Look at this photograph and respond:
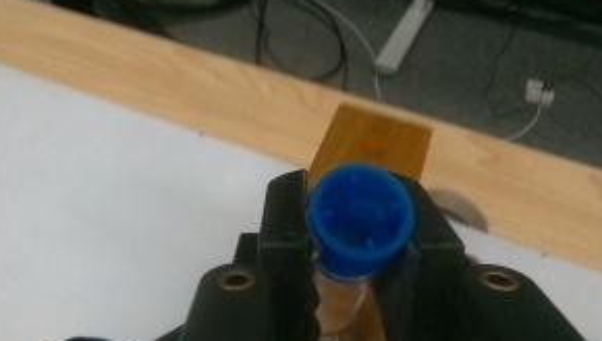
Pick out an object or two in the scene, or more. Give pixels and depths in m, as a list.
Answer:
- wooden rack (374, 146): 0.155 m
- blue cap (362, 217): 0.086 m
- test tube (339, 298): 0.085 m

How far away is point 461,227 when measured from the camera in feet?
0.78

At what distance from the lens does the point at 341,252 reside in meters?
0.07

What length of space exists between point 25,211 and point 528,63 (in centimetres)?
151.5

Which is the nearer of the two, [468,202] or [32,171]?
[32,171]

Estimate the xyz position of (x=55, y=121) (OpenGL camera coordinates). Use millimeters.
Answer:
(-152, 30, -276)

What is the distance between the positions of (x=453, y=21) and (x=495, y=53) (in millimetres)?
196

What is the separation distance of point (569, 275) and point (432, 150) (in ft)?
0.37

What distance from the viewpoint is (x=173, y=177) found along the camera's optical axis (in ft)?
0.82

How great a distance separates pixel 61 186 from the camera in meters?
0.24

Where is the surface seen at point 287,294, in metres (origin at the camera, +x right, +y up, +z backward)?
(-0.002, -0.021, -0.076)

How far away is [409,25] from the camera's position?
57.79 inches

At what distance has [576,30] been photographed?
5.119 ft

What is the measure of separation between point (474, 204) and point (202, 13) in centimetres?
143.6

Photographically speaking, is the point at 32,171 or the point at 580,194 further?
the point at 580,194

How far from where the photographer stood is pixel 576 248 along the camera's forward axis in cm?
25.6

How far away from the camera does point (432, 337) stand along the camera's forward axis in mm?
78

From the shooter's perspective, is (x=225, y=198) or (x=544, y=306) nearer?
(x=544, y=306)
